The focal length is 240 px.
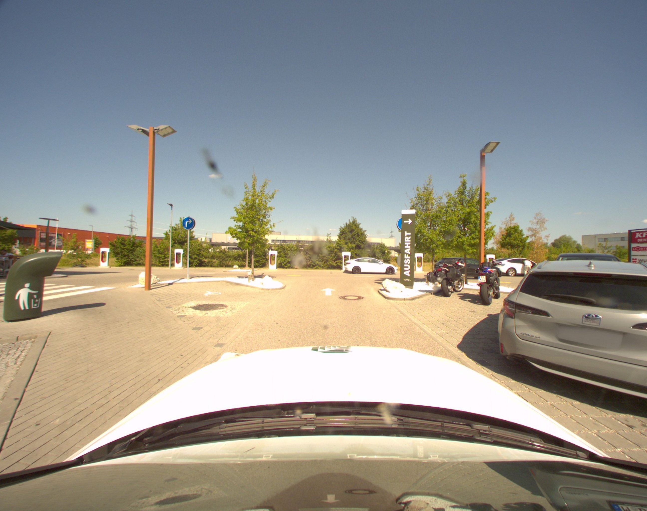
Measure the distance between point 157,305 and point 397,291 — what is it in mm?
7327

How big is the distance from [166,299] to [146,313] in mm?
1856

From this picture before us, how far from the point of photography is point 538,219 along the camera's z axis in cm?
4063

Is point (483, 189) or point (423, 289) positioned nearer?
point (423, 289)

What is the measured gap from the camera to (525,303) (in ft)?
9.39

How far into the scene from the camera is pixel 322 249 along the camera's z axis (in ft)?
82.0

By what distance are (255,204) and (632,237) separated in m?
34.9

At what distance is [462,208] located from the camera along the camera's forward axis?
1091cm

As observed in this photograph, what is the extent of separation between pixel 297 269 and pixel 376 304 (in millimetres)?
17441

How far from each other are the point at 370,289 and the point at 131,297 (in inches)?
318

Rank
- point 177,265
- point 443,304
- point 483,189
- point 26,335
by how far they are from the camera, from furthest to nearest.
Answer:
point 177,265 → point 483,189 → point 443,304 → point 26,335

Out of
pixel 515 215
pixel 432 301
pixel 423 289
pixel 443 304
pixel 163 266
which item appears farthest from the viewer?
pixel 515 215

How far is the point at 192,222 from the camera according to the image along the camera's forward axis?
38.1ft

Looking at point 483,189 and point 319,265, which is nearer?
point 483,189

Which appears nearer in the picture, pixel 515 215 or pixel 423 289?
pixel 423 289

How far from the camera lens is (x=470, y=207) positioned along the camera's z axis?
433 inches

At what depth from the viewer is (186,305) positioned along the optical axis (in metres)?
6.65

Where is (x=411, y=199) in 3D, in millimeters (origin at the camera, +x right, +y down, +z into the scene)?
(4071, -2636, 11806)

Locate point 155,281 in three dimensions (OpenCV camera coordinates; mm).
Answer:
(-7172, 1106, 10076)

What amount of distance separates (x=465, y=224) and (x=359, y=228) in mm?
17175

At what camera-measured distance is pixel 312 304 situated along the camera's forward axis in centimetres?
703

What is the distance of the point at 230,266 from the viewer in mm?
26335

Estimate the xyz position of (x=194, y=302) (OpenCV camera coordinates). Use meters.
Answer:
(-3.89, 1.40, 7.06)
